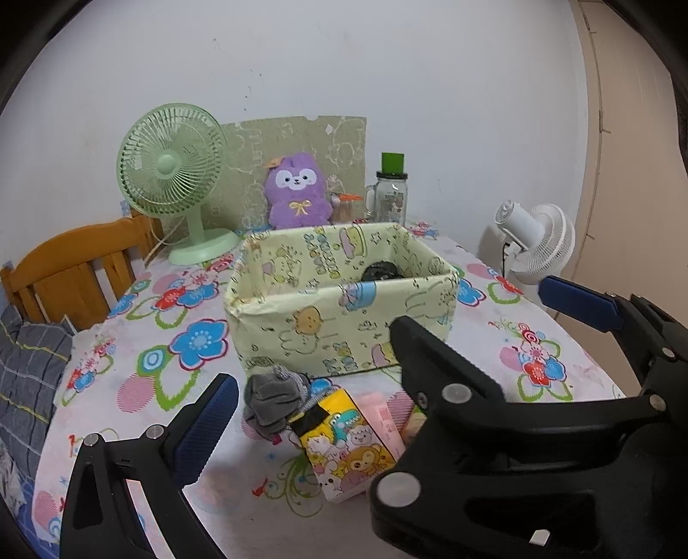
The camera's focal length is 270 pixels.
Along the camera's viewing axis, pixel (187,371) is 9.6 inches out.
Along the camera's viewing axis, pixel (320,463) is 6.0 inches out.
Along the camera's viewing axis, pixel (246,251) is 10.5 inches out.
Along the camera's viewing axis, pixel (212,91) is 16.7 inches out.
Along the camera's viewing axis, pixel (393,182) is 21.1 inches out.
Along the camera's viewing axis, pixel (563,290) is 4.4 inches out.
